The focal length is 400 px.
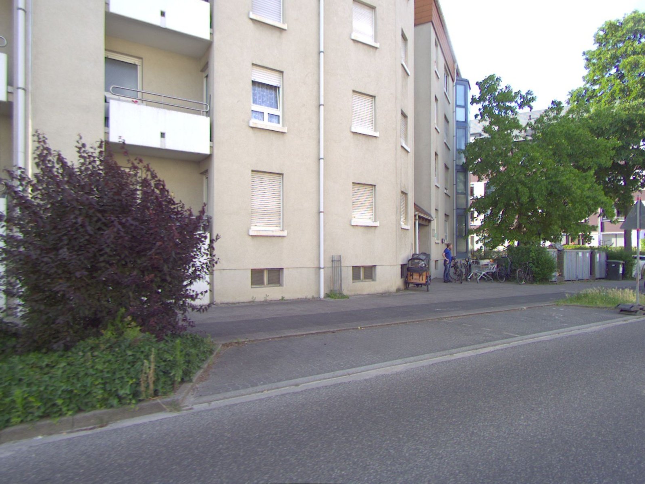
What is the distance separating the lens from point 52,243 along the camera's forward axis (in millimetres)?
4094

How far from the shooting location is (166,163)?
1037 centimetres

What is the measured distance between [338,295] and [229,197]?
13.4 ft

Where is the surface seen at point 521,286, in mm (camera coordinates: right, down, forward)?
(7385, 1602, 15140)

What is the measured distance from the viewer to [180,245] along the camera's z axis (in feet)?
15.8

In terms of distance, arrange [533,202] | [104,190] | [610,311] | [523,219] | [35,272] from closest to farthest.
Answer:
[35,272] → [104,190] → [610,311] → [533,202] → [523,219]

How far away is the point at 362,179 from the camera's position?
12.7 meters

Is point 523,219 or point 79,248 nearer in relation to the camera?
point 79,248

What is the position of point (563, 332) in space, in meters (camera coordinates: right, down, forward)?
(4.42, 1.60, 7.50)

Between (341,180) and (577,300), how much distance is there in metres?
7.48

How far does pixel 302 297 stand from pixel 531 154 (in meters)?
15.4

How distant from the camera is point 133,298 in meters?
4.44

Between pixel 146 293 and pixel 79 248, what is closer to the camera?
pixel 79 248

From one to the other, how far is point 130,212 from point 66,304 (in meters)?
1.22

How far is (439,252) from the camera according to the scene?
17.9 m

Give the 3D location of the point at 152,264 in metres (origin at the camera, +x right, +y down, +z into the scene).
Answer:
(-1.97, 0.25, 4.51)

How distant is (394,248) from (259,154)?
5.68 meters

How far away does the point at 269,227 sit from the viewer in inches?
421

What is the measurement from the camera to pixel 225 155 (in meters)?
10.0

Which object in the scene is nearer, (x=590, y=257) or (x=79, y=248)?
(x=79, y=248)

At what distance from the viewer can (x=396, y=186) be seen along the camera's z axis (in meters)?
13.9

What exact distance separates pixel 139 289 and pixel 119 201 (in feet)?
3.64

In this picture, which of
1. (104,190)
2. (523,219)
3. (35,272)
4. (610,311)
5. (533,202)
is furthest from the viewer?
(523,219)
